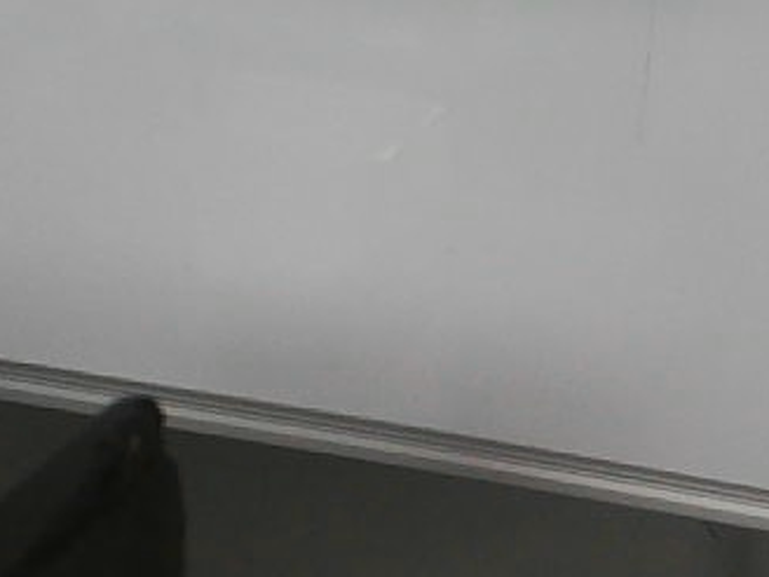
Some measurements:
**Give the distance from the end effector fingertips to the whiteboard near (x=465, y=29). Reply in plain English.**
Measured at the fingertips, my distance to the whiteboard near (x=465, y=29) is 20.9 cm.

